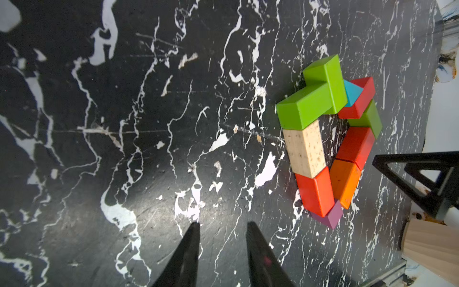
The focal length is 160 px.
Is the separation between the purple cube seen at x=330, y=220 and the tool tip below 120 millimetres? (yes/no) no
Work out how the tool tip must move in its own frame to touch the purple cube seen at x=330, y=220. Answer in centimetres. The gripper should go 14.3 centimetres right, 9.9 centimetres down and 8.5 centimetres forward.
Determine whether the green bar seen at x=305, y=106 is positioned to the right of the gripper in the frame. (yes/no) yes
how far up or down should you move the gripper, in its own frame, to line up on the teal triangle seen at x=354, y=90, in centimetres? Go 4.8 centimetres up.
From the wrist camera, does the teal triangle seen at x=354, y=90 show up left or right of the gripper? I'm going with right.
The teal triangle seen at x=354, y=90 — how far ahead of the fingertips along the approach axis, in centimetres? Approx. 15.6 centimetres.
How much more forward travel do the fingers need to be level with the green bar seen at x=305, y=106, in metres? About 0.104 metres, forward only.
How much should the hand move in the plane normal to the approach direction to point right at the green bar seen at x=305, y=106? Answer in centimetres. To center the green bar seen at x=305, y=106 on the tool axis, the gripper moves 8.5 centimetres right and 4.2 centimetres up.
